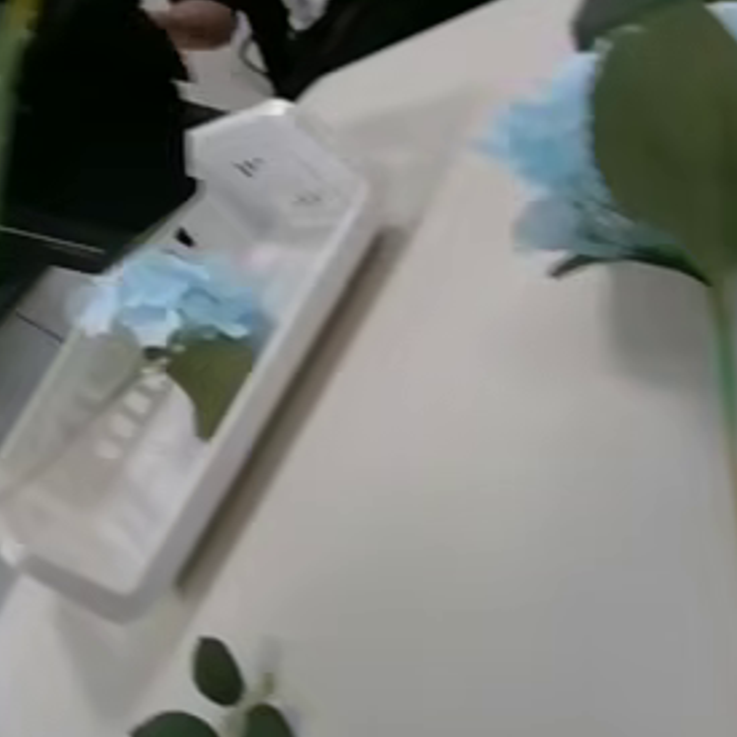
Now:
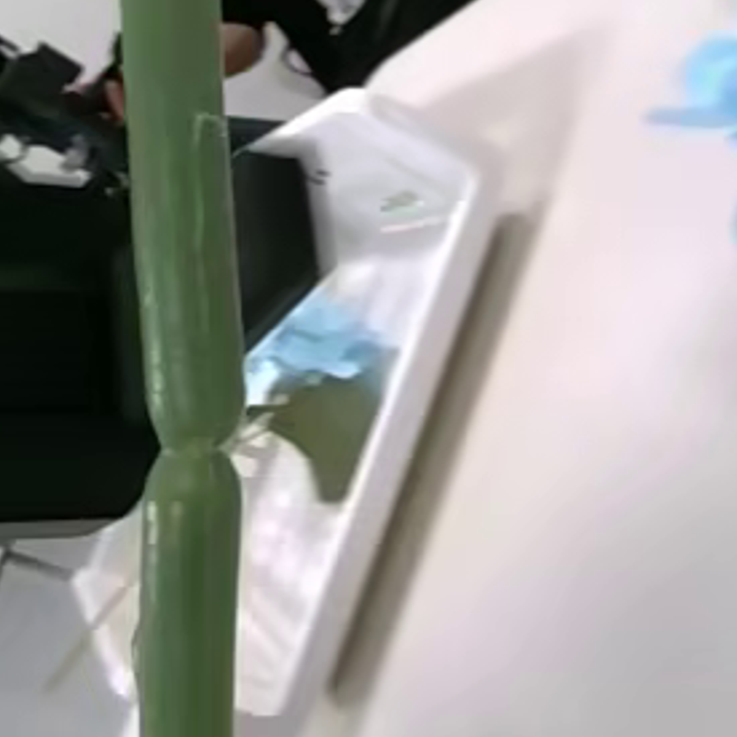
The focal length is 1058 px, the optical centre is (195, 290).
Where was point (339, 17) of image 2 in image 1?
[297, 24]
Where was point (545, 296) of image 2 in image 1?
[401, 295]
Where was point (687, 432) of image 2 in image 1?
[472, 406]
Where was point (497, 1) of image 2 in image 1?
[420, 47]
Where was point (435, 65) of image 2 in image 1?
[361, 91]
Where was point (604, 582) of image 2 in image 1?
[393, 509]
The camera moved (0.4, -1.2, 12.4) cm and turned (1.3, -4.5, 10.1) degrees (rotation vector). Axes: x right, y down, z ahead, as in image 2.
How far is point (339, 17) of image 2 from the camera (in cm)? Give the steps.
Same point in image 1: (297, 24)
Lens distortion: small
Without the rotation = (297, 24) rotated by (-1.3, 4.5, -10.1) degrees = (334, 26)
Parallax in y = 26 − 17 = 9 px, too small to triangulate
Estimated depth ≈ 162.5 cm
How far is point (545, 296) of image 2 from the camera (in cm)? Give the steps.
Same point in image 1: (401, 295)
Lens distortion: small
Without the rotation = (401, 295) rotated by (-1.3, 4.5, -10.1) degrees = (488, 275)
Parallax in x = 488 − 545 = -57 px
Pixels from centre = 488 − 195 = 293 px
Depth = (focal length × move right − pixels from centre × move ahead) ÷ parallax = (1058 × 0.4 − 293 × 12.4) ÷ (-57) = (423.2 − 3633.2) ÷ (-57) = -3210 ÷ (-57) = 56.3 cm
